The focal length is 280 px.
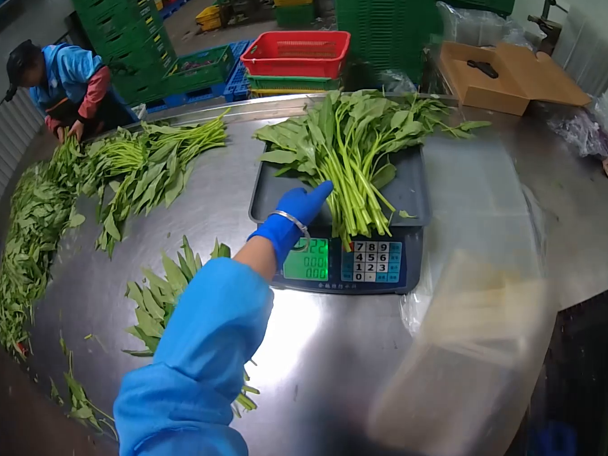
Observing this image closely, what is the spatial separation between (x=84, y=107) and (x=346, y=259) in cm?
134.3

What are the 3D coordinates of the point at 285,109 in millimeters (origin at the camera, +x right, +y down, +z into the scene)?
(-67, -391, 858)

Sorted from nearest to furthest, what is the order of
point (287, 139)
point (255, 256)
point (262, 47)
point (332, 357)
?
point (255, 256) < point (332, 357) < point (287, 139) < point (262, 47)

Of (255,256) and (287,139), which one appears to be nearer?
(255,256)

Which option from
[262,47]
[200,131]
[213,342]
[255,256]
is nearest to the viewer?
[213,342]

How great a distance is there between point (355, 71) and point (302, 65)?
0.588 metres

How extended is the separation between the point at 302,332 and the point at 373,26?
192.8cm

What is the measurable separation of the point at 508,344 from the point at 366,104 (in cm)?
56.7

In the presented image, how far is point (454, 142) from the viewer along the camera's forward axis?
704 millimetres

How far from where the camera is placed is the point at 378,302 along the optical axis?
0.532m

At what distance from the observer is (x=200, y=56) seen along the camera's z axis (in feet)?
8.108

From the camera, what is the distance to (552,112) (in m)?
0.669

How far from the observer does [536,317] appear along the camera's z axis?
16.75 inches

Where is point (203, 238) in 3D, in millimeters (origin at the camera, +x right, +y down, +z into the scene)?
(-255, 28, 669)

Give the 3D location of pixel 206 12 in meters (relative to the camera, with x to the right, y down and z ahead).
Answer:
(-1.952, -3.961, 3.747)

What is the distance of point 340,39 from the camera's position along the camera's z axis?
1.454 metres

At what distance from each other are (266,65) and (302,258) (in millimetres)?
1342

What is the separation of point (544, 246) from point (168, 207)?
1.040 metres

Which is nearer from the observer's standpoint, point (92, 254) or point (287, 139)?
point (287, 139)

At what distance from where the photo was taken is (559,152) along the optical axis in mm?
650

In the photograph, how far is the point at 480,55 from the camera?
33.99 inches

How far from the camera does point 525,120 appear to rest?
0.716 m
